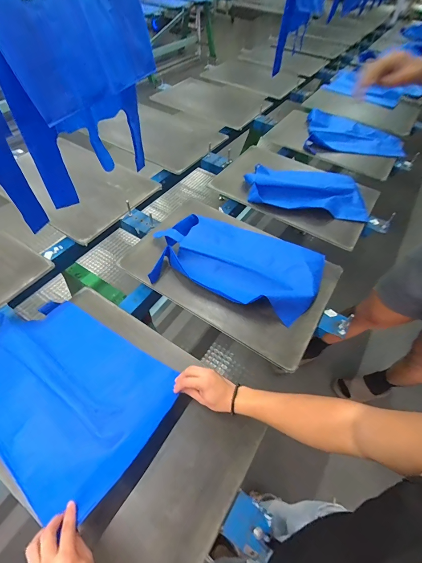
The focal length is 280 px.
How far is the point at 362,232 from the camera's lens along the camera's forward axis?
1.03 meters

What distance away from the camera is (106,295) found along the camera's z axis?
37.92 inches

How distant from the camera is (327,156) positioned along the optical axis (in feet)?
4.41

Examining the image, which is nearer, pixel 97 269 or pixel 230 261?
pixel 230 261

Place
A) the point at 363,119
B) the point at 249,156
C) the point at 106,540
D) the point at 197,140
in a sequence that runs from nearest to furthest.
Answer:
the point at 106,540
the point at 249,156
the point at 197,140
the point at 363,119

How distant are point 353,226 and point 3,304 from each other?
1.17 meters

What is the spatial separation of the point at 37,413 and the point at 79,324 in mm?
218

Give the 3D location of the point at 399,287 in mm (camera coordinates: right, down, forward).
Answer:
(643, 22, 943)

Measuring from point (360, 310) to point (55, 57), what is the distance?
121.6 cm

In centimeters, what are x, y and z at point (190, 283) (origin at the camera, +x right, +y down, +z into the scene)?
(-6.3, 0.6, 83.9)

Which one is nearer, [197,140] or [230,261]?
[230,261]

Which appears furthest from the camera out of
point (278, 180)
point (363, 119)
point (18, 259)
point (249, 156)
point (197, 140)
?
point (363, 119)

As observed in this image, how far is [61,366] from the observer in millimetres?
636

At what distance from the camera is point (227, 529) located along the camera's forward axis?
0.50 meters

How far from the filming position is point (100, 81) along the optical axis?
0.56 metres

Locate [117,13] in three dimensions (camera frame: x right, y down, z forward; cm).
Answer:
(-18.4, -52.7, 54.3)

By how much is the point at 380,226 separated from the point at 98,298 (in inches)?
40.02

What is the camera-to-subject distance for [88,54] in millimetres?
522

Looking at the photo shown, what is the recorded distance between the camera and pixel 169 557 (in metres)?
0.47

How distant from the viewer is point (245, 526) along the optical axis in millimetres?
508

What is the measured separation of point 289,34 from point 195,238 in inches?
47.39

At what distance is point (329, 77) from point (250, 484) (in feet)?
7.98

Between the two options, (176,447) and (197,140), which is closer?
(176,447)
